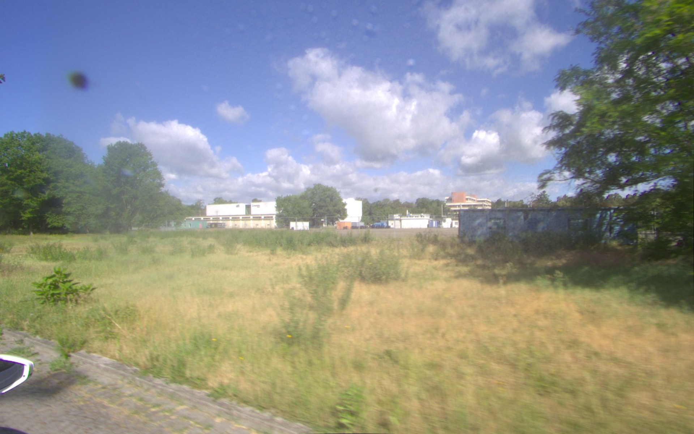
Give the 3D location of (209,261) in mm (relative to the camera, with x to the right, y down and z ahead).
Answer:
(-5118, 1353, 13166)

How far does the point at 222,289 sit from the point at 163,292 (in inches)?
46.1

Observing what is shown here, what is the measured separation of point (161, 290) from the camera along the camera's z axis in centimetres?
772

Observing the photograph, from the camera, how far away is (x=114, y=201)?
4469cm

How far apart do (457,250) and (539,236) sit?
3.04m

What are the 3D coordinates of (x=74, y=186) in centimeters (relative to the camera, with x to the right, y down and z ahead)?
(-3669, -484, 4769)

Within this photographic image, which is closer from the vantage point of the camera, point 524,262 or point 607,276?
point 607,276

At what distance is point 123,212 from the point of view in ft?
142

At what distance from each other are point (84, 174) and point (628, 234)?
6043 centimetres

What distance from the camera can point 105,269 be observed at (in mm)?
10889

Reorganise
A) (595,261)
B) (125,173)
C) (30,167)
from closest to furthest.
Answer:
(595,261) → (125,173) → (30,167)

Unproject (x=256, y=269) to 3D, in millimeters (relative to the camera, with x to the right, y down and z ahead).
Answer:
(-2809, 1375, 10922)

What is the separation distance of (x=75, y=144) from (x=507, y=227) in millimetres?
77714

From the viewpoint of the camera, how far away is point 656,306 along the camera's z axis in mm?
5492

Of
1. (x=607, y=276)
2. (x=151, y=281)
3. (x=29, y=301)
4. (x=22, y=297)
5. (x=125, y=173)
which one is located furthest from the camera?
(x=125, y=173)

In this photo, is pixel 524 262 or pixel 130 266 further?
pixel 130 266

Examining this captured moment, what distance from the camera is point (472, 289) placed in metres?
7.07

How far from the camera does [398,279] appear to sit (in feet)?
28.4

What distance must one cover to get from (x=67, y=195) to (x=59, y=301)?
56.1 meters

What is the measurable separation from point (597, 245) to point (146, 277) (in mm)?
14028

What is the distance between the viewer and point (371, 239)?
684 inches

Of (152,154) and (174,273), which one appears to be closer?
(174,273)

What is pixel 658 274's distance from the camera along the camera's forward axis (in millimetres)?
6886
